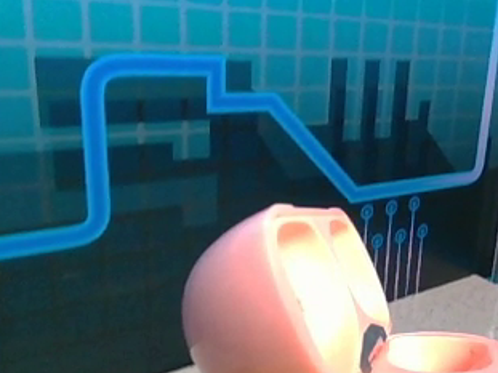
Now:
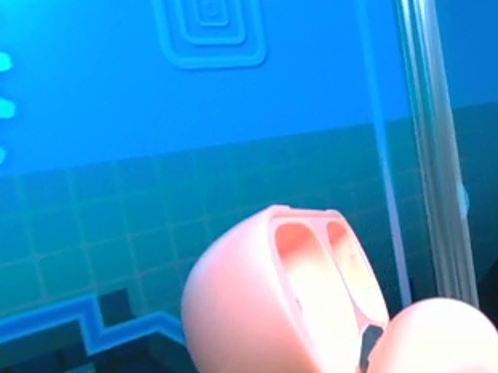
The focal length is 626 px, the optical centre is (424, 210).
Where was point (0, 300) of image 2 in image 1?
[147, 35]
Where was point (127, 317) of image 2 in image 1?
[246, 89]
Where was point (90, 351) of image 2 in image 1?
[209, 109]
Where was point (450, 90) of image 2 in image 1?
out of view
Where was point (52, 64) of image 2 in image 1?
out of view
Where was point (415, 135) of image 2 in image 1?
out of view
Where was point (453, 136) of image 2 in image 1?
out of view
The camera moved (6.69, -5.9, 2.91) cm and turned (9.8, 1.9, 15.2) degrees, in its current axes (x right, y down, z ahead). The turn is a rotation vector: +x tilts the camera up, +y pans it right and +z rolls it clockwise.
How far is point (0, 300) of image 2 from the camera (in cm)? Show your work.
In image 1: (147, 35)
Lens distortion: too large to triangulate
Depth: about 47.3 cm
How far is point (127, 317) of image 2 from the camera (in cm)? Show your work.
In image 1: (246, 89)
Lens distortion: small
Without the rotation = (246, 89) rotated by (-9.8, -1.9, -15.2) degrees = (214, 249)
Parallax in x = 214 - 127 = 87 px
Pixels from centre = 214 - 424 = -210 px
Depth = (focal length * move right - pixels from centre * move ahead) / parallax = (626 * 6.69 - (-210) * 2.91) / 87 = (4187.94 - (-611.1)) / 87 = 4799.04 / 87 = 55.2 cm
